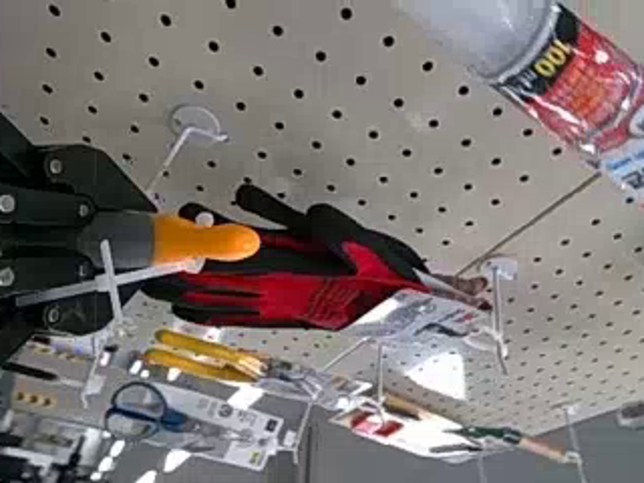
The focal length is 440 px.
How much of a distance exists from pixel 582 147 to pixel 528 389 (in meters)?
0.49

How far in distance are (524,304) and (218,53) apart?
36.2 cm

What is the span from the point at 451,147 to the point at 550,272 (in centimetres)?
17.8

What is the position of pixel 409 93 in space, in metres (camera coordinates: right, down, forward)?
(0.055, -0.094, 0.273)

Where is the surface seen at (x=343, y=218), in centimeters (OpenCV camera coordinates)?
(1.1, -1.2, 22.5)

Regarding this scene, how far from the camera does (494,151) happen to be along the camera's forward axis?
30.1cm

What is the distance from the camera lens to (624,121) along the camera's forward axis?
6.64 inches

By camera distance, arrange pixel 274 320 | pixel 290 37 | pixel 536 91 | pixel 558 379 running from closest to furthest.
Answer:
pixel 536 91, pixel 290 37, pixel 274 320, pixel 558 379

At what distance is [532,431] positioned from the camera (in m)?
0.69

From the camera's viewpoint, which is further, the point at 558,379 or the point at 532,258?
the point at 558,379

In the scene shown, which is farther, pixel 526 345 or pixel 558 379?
pixel 558 379

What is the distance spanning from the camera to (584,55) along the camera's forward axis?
15.4 cm

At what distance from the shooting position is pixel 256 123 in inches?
11.77

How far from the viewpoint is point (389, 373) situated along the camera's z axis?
0.57 meters

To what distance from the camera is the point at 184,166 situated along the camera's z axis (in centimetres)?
33.2

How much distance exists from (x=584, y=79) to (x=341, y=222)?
0.395ft

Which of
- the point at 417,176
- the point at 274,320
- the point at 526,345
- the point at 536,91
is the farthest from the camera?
the point at 526,345

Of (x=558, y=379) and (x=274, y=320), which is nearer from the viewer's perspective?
(x=274, y=320)

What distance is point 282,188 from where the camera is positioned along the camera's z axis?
0.34 m

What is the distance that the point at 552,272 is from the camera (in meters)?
0.39

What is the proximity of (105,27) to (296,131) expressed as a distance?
5.08 inches

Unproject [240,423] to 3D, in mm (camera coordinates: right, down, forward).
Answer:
(-101, 227, 544)

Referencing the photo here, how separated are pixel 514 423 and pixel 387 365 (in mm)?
274
